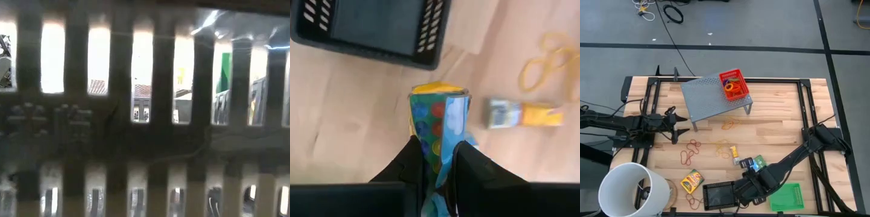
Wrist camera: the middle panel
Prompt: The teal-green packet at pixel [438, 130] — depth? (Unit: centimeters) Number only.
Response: 8.2

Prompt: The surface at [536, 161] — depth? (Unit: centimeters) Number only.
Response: 27.3

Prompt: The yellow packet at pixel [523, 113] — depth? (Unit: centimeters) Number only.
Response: 22.7

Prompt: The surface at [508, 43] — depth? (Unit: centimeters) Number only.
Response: 23.8

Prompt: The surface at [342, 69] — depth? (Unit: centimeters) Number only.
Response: 19.3

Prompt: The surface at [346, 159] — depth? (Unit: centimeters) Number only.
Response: 20.7

